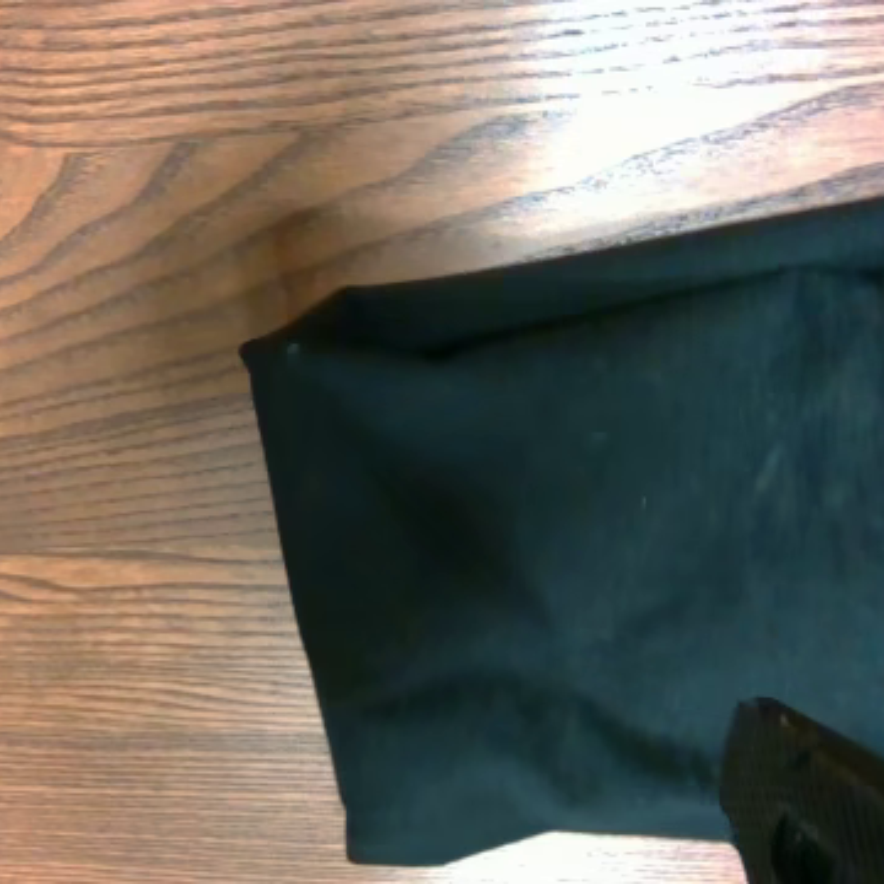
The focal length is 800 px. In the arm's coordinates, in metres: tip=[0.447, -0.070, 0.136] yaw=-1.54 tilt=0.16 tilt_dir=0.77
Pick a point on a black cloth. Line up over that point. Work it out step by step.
Black cloth: at (693, 475)
Spot straight below the gripper: (398, 402)
Gap right in the picture ≈ 0.083 m
Gap up in the picture ≈ -0.019 m
Picture right, in the arm's axes = (cos(yaw), sin(yaw)) = (cos(-1.54), sin(-1.54)) = (0.031, -1.000)
Picture up, in the arm's axes = (-sin(yaw), cos(yaw)) = (1.000, 0.031)
Move = gap right * picture right + gap up * picture up = 0.083 * (0.031, -1.000) + (-0.019) * (1.000, 0.031) = (-0.016, -0.084) m
New position = tip + move = (0.447, -0.070) + (-0.016, -0.084) = (0.431, -0.154) m
Length of the move = sqrt((-0.016)^2 + (-0.084)^2) = 0.086 m
Lined up already (within 0.02 m)? 0.086 >= 0.02, so no
